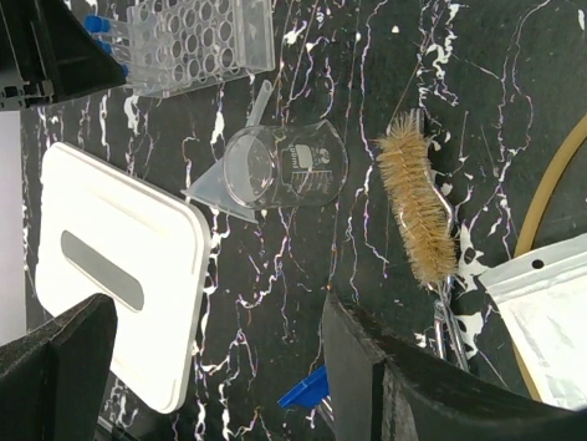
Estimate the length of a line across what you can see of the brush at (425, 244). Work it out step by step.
Actual size ≈ 2.7 cm
Opposite edges: (406, 251), (453, 236)
Size in pixels = √((453 − 406)² + (251 − 236)²) = 49 px
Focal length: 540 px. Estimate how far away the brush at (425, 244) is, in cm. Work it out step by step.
Depth = focal length × actual size ÷ size in pixels = 540 × 2.7 ÷ 49 = 29.8 cm
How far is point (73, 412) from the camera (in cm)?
11.1
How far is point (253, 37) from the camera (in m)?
0.390
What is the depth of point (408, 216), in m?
0.305
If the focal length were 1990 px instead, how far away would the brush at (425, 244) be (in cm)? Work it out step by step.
Depth = focal length × actual size ÷ size in pixels = 1990 × 2.7 ÷ 49 = 109.7 cm
